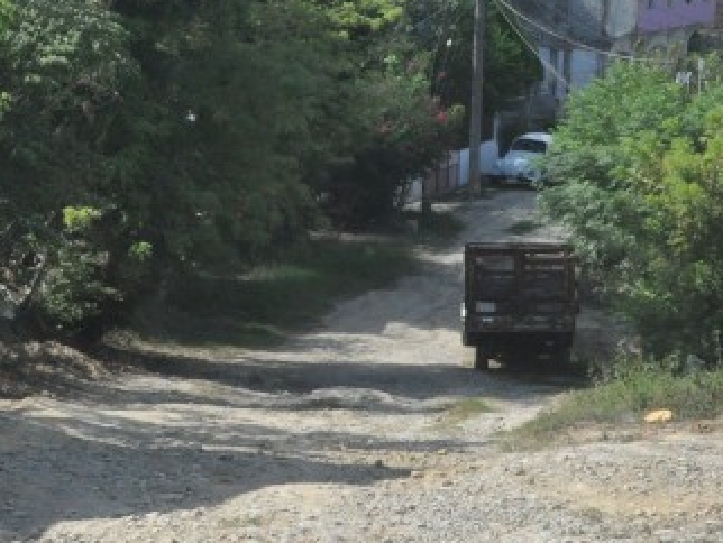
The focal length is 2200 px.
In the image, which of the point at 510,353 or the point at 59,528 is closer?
the point at 59,528

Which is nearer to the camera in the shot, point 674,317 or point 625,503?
point 625,503

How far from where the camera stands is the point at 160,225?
29.0m

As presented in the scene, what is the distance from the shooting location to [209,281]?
38.7 meters

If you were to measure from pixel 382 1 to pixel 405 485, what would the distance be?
28271mm

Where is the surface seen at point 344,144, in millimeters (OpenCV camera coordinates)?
(-309, -2324, 40325)

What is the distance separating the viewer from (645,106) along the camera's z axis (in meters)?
32.7

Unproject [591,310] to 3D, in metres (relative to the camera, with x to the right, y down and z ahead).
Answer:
(3.93, 0.67, 38.12)

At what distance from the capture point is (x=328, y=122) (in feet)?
124

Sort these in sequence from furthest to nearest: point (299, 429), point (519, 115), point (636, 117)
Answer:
point (519, 115) > point (636, 117) > point (299, 429)

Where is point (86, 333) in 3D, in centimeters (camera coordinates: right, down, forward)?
(-382, 86, 3043)

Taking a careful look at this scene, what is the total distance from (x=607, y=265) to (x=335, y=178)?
54.3 ft

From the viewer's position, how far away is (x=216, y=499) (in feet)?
46.4

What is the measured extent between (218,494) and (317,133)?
23.1 meters

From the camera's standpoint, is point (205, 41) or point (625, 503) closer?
point (625, 503)

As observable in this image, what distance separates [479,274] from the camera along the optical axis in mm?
32863

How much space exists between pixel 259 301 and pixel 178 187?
9.81 metres

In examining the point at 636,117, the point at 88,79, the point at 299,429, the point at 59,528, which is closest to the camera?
the point at 59,528

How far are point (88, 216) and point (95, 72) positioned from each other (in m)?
1.80

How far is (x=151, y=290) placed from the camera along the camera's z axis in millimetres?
33405

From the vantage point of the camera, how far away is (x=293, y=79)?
29.3 meters

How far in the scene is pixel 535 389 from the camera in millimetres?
30697

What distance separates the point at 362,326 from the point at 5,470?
74.4ft
